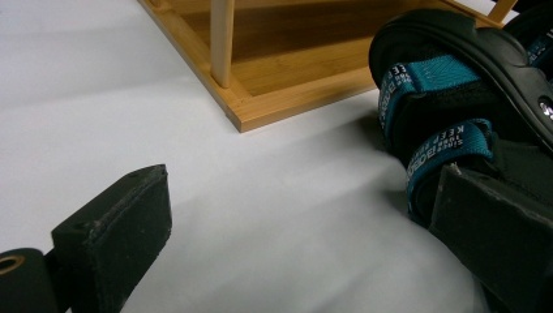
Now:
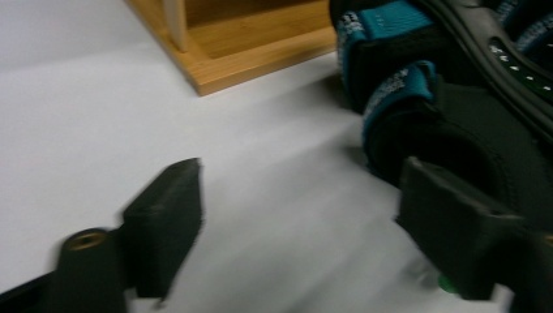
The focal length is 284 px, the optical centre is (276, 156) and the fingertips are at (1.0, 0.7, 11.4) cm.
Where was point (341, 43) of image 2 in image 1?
[388, 92]
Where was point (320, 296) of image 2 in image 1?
out of view
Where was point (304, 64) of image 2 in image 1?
[338, 104]
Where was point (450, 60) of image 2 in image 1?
[498, 115]
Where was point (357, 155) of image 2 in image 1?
[398, 201]
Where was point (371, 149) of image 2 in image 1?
[417, 199]
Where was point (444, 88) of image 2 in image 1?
[500, 145]
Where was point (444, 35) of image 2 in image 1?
[492, 91]
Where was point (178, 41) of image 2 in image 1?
[220, 76]
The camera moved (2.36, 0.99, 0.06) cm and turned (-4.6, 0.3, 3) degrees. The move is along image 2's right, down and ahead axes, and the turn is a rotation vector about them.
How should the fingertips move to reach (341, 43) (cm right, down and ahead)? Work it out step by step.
In image 1: (388, 92)
Lens distortion: small
Without the rotation = (388, 92) rotated by (4.6, -0.3, -3) degrees = (385, 62)
Disparity in x = 385 − 341 = 44 px
Pixels from centre = 385 − 276 = 109 px
Depth = (focal length × move right − pixels from centre × move ahead) / disparity = (284 × 2.36 − 109 × 0.06) / 44 = (670.24 − 6.54) / 44 = 663.7 / 44 = 15.1 cm
Right of the camera = (x − centre x) × depth / focal length = (341 − 276) × 15.1 / 284 = 3.5 cm
Down from the camera = (y − centre y) × depth / focal length = (43 − 156) × 15.1 / 284 = -6.0 cm
Offset = (right, down, depth) − fingertips = (3.5, -6.0, 15.1) − (1.0, 0.7, 11.4) = (2.5, -6.7, 3.7) cm
Between the fingers? no
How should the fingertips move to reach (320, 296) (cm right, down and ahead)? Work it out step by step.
In image 1: out of view, so can't triangulate
Depth ≈ 12.3 cm
Right of the camera = (x − centre x) × depth / focal length = (320 − 276) × 12.3 / 284 = 1.9 cm
Down from the camera = (y − centre y) × depth / focal length = (296 − 156) × 12.3 / 284 = 6.1 cm
Offset = (right, down, depth) − fingertips = (1.9, 6.1, 12.3) − (1.0, 0.7, 11.4) = (0.9, 5.4, 0.9) cm
Between the fingers? no
